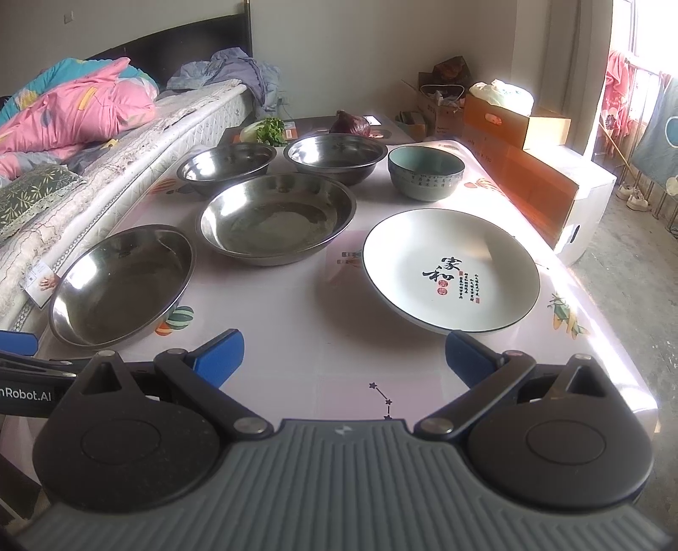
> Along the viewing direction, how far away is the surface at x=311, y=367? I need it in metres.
0.24 m
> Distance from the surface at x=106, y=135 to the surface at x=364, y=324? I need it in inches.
36 in
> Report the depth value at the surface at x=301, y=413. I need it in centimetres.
21 cm
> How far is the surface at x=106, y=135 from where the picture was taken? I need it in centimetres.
67 cm
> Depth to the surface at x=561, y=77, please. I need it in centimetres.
105 cm
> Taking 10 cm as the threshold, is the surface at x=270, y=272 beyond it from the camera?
yep
